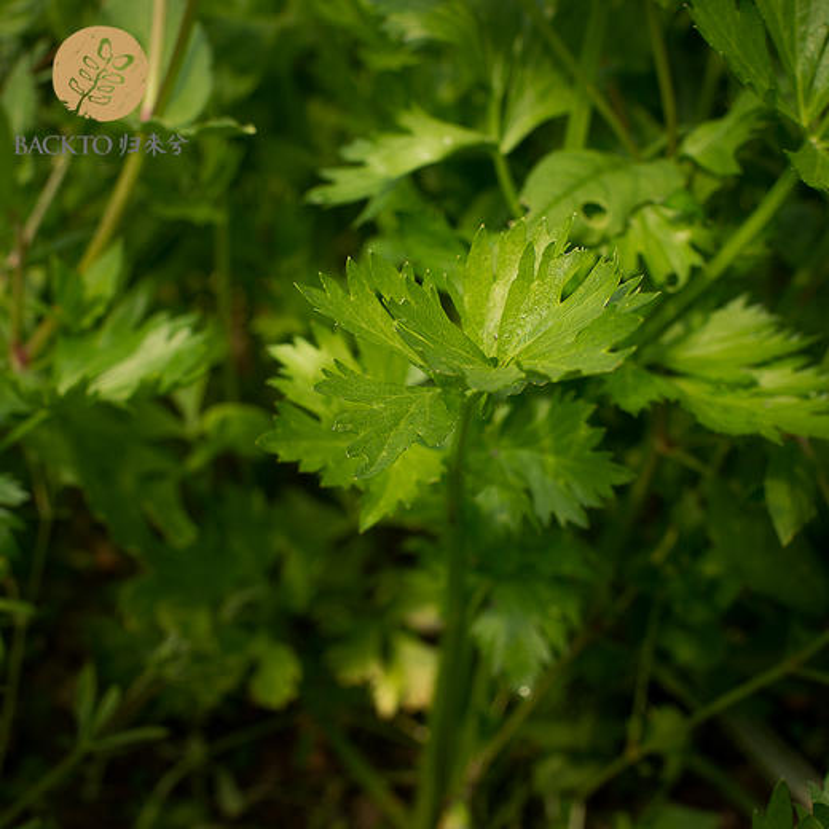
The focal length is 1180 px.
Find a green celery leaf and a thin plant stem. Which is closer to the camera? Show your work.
Green celery leaf: pixel (541, 306), depth ~ 24.1 cm
Thin plant stem: pixel (538, 695), depth ~ 38.4 cm
Depths: 24.1 < 38.4
Answer: green celery leaf
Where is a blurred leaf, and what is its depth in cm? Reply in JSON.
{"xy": [392, 157], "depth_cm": 30.5}
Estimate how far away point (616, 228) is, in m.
0.279
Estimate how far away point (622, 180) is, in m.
0.282
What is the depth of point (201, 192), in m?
0.393
